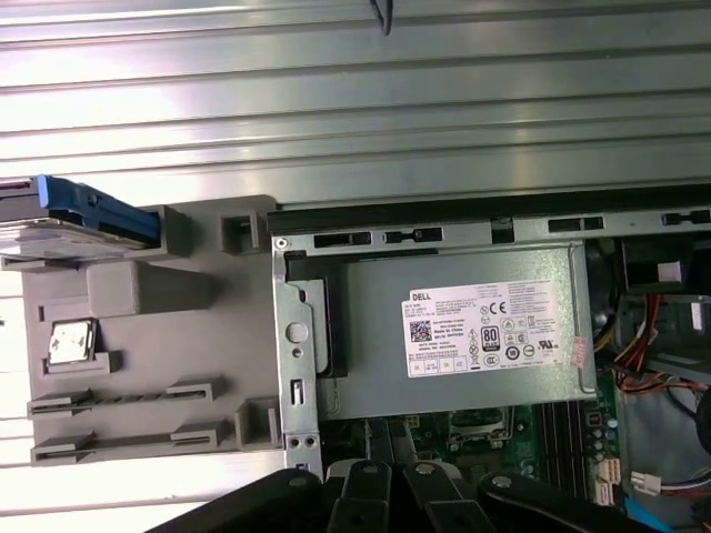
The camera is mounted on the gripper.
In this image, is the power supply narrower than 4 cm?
no

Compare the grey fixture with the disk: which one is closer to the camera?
the disk

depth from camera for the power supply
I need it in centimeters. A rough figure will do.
22 cm

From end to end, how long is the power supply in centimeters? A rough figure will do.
12 cm

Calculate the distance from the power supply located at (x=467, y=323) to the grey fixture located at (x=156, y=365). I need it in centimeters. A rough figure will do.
27 cm

